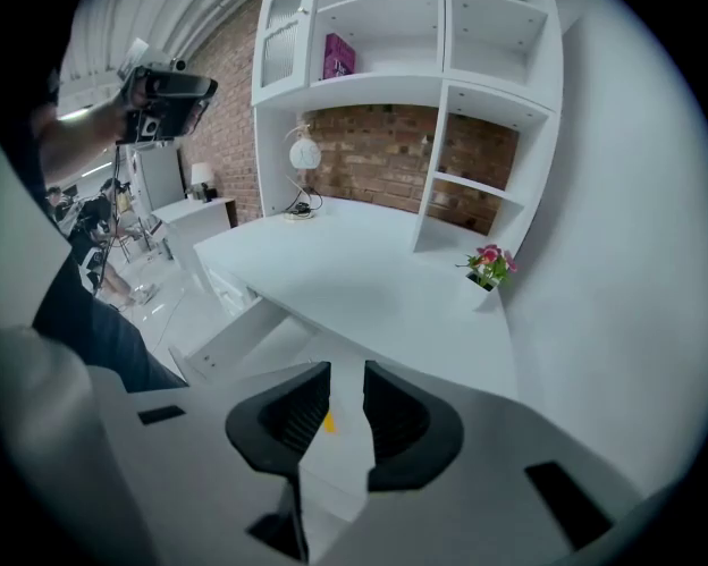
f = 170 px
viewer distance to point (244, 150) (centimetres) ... 119.0
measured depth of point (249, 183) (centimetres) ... 137.7
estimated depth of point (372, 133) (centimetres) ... 73.4
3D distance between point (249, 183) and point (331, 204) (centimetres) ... 111.2
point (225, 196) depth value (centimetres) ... 167.0
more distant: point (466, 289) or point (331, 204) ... point (331, 204)
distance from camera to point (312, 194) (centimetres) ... 99.6
